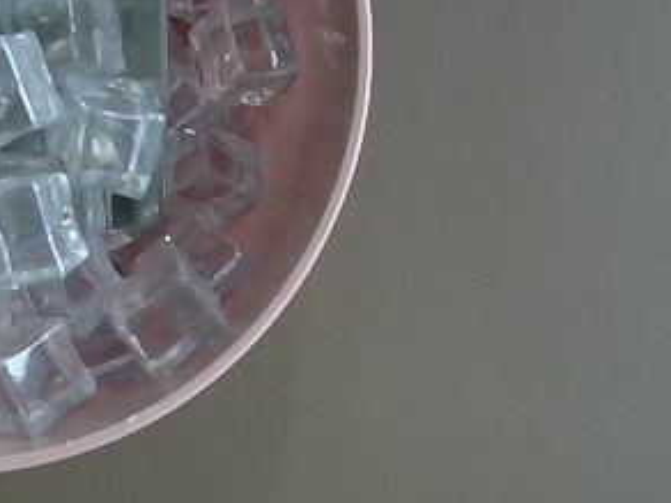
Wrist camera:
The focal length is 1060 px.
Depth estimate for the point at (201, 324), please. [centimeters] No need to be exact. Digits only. 26
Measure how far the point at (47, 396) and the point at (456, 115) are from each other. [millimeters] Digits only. 173
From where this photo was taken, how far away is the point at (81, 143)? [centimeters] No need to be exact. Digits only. 25
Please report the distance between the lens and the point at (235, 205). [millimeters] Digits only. 303
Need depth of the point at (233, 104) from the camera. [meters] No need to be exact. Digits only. 0.30
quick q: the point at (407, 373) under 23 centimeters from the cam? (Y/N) N
